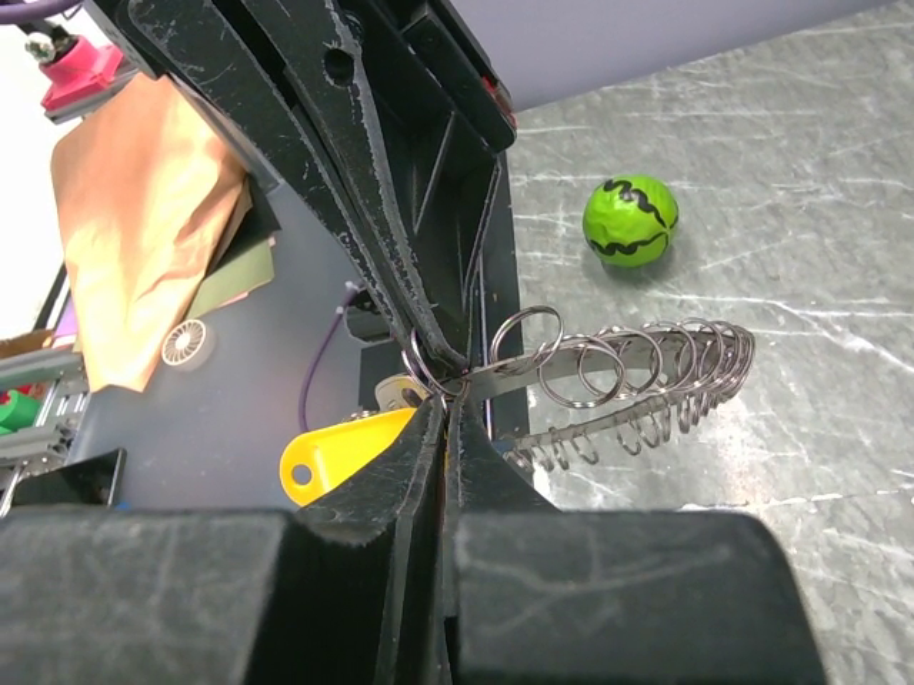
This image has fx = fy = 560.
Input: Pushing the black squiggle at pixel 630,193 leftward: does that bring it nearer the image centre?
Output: yes
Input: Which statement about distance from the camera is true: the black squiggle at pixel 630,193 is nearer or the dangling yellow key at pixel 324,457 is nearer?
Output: the dangling yellow key is nearer
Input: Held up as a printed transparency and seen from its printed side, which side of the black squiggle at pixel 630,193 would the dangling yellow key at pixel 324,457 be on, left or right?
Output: left
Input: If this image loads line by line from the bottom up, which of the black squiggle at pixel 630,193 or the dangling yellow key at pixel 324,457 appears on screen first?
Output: the dangling yellow key
